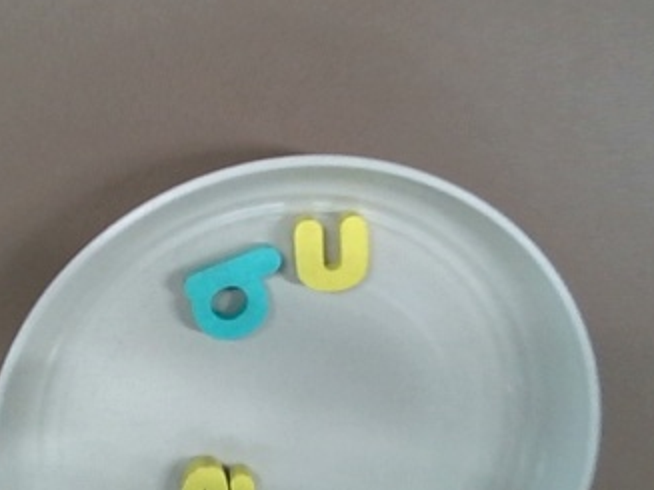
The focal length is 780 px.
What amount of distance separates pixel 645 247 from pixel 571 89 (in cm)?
6.3

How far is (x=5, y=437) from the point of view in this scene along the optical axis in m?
0.225

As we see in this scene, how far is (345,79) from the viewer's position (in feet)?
0.810

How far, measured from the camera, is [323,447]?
0.268 m

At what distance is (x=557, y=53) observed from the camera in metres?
0.261

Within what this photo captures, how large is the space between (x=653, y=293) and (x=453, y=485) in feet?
0.324

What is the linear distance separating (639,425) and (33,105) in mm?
243

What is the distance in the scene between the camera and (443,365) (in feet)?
0.886

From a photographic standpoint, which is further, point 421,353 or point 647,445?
point 647,445

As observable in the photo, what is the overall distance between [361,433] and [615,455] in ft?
0.332

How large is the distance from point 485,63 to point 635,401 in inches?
5.43

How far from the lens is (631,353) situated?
29.1 centimetres

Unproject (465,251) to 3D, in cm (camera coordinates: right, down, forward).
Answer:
(4.3, 0.2, 25.4)

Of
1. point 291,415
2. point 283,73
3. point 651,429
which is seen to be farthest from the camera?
point 651,429

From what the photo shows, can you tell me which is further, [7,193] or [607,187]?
[607,187]

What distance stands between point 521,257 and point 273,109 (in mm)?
90

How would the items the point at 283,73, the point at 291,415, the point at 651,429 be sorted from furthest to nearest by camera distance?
1. the point at 651,429
2. the point at 291,415
3. the point at 283,73

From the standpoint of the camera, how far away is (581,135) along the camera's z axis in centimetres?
26.9

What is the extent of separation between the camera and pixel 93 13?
8.88 inches

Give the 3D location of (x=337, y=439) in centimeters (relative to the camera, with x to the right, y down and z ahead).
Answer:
(0.3, 6.8, 26.9)

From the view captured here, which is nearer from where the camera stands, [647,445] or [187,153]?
[187,153]

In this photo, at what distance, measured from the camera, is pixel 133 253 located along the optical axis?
23.0 cm

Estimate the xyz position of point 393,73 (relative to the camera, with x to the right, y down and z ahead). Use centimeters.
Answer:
(2.0, -5.4, 25.0)
